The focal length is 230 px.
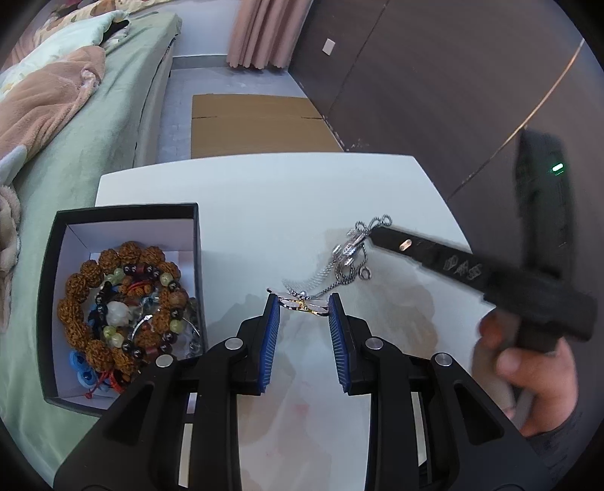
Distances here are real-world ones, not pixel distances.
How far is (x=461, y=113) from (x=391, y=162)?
0.49m

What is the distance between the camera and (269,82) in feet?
4.09

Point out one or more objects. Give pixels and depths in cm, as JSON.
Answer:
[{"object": "white table", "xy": [264, 196], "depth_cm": 21.8}]

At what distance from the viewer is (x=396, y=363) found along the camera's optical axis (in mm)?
62

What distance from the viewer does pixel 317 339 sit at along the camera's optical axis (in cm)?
16.9

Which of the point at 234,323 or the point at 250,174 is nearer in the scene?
the point at 234,323

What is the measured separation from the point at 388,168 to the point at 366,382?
30.8 centimetres

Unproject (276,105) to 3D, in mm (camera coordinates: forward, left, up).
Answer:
(1109, 138, 742)

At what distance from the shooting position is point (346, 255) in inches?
8.48

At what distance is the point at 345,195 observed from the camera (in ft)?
0.83

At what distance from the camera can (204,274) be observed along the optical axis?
0.17m

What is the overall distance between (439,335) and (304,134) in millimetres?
1050

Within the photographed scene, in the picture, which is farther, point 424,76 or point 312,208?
point 424,76

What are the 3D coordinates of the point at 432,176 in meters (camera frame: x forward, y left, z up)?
(0.677, -0.440, 0.220)

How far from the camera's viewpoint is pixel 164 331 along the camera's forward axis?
0.11 meters

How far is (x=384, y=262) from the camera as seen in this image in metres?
0.23

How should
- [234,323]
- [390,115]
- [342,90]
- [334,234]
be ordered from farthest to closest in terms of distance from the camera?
1. [342,90]
2. [390,115]
3. [334,234]
4. [234,323]

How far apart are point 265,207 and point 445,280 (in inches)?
8.94
